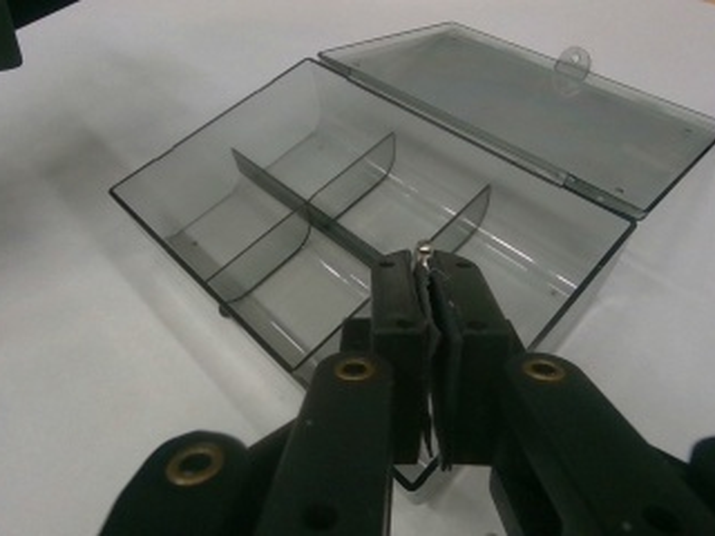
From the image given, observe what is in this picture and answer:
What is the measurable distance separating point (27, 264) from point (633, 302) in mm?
298

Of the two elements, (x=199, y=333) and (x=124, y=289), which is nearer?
(x=199, y=333)

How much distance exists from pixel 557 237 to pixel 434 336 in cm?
16.2

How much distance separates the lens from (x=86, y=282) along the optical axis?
249 millimetres

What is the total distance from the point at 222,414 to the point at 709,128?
0.910 ft

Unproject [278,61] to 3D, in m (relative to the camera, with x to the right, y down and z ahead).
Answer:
(-0.055, -0.143, 0.336)

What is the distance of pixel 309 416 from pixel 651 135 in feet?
0.859

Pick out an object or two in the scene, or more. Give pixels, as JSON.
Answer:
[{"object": "small round-headed metal pin", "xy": [421, 249]}]

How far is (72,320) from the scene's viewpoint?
237 millimetres

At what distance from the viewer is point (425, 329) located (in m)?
0.080

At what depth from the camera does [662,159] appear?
0.239 meters

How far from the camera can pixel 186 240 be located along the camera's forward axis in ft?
0.835

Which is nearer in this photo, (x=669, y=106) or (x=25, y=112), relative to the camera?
(x=669, y=106)

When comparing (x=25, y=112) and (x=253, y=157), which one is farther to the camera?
(x=25, y=112)

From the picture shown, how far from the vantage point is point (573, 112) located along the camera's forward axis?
267 mm

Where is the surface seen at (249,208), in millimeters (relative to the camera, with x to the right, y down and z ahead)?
(-57, -31, 260)

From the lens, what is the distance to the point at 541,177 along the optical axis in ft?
0.625

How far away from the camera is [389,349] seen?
7.8 cm
